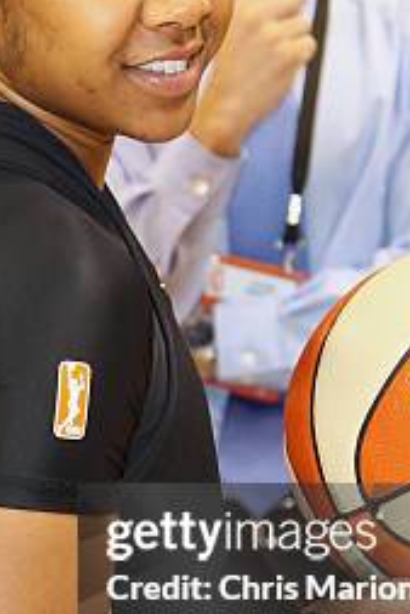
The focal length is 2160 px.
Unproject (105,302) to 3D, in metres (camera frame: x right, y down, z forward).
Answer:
(-0.06, 0.00, 1.33)

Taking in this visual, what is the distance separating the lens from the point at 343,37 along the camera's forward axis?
7.91 ft

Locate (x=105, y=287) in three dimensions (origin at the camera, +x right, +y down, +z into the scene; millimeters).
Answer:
(-61, -12, 1336)

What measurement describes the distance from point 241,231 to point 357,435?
742mm

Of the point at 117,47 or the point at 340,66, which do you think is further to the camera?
the point at 340,66

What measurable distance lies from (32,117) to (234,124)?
751 millimetres

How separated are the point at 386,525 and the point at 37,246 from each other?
45cm

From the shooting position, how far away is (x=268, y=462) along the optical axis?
2.35 meters

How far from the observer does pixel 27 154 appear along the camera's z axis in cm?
143

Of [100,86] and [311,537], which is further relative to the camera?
[311,537]

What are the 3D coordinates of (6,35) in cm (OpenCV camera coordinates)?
(-14, -19, 149)

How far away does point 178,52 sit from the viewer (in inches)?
59.5

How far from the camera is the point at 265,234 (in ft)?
7.96

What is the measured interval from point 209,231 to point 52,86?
81 cm

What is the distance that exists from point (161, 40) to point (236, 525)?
0.43 meters

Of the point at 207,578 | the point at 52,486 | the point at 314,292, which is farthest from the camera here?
the point at 314,292

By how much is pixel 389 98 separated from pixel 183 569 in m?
0.91

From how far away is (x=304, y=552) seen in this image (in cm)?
184

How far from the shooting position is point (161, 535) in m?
1.54

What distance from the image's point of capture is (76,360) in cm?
131

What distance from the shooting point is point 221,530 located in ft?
5.40

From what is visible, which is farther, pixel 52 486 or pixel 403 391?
pixel 403 391

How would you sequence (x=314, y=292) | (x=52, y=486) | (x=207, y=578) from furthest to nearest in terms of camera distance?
(x=314, y=292) → (x=207, y=578) → (x=52, y=486)
